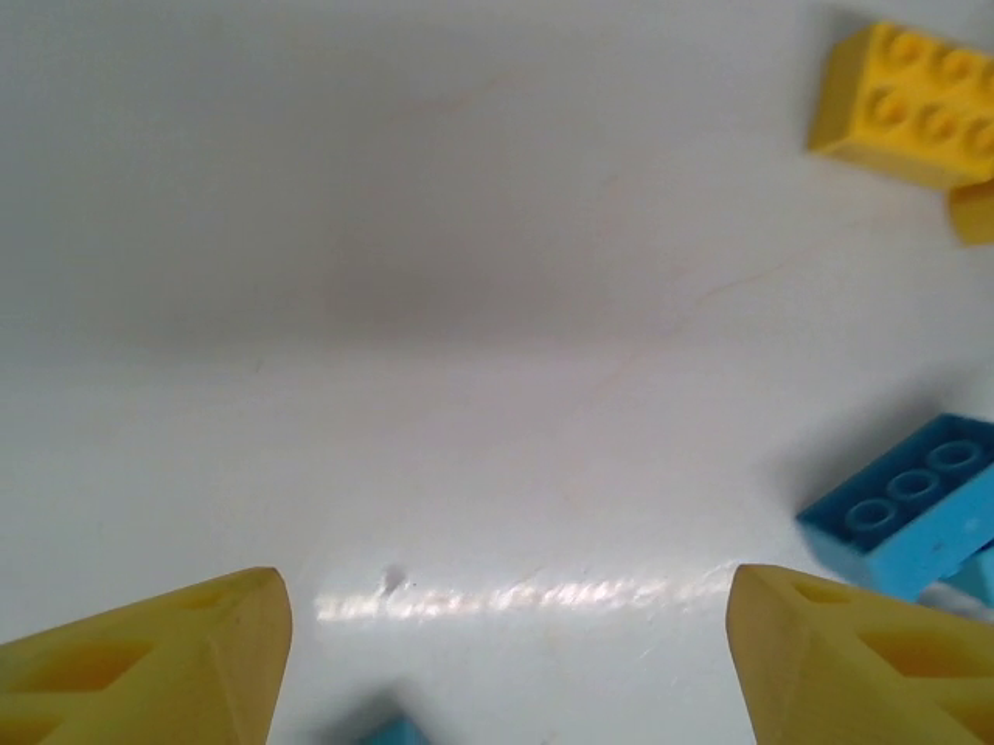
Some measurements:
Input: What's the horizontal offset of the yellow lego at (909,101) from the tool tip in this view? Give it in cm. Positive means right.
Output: 10.9
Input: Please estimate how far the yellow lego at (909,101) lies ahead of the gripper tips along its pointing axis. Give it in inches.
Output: 4.4
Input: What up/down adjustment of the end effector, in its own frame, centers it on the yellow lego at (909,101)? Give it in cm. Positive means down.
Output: -6.7
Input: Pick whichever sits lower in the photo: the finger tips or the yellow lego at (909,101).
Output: the finger tips
